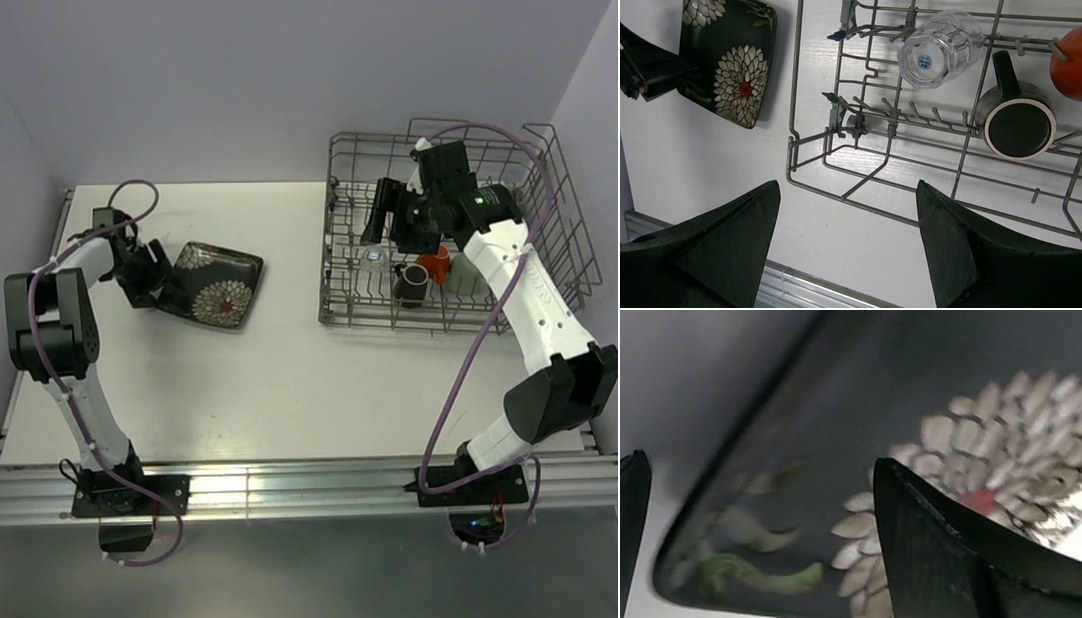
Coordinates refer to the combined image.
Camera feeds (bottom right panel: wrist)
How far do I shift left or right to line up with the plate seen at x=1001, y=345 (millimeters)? right by 77 mm
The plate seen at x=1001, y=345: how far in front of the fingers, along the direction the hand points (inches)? about 1.7 in
